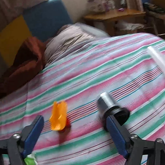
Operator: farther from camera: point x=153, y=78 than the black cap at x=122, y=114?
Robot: yes
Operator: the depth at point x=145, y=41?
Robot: 33.5 centimeters
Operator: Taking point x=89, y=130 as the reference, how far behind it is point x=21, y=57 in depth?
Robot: 28.2 centimeters
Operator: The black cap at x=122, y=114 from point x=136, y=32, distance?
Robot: 90.6 centimeters
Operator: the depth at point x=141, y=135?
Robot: 14.4 centimeters
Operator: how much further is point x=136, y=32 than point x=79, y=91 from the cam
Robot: 47.5 centimeters
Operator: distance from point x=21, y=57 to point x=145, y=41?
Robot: 63.2 centimeters
